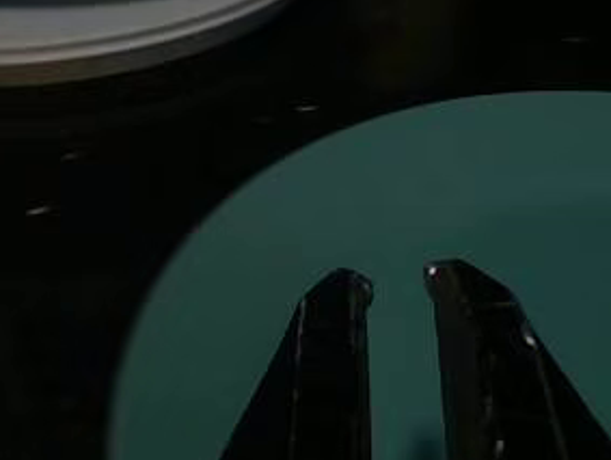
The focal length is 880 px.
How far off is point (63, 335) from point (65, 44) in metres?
0.15

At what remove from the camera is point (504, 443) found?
0.250 feet

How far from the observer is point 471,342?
0.09 meters

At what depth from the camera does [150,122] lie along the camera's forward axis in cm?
32.0

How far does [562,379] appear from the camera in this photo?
0.08m

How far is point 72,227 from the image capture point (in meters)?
0.27

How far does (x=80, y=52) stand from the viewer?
341 millimetres

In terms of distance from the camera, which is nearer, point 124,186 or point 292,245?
point 292,245

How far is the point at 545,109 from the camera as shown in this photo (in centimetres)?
26.4

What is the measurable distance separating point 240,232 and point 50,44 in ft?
0.50

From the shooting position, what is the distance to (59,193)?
286 mm

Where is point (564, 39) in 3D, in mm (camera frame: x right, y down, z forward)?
(108, -79, 353)

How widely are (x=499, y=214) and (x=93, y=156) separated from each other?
0.466 ft

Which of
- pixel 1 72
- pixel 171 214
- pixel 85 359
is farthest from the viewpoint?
pixel 1 72

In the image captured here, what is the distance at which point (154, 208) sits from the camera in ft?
0.90

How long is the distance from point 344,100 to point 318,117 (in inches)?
0.62

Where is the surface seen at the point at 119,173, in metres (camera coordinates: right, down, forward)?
(-0.062, -0.019, 0.294)

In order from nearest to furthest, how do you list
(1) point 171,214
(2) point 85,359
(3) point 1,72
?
(2) point 85,359, (1) point 171,214, (3) point 1,72

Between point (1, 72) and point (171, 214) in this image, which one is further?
point (1, 72)

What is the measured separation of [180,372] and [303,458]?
0.409 feet

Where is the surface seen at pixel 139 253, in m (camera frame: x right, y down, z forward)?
(-0.048, 0.006, 0.256)

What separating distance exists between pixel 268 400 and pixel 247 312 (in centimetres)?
12.8

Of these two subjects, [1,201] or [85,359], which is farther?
[1,201]
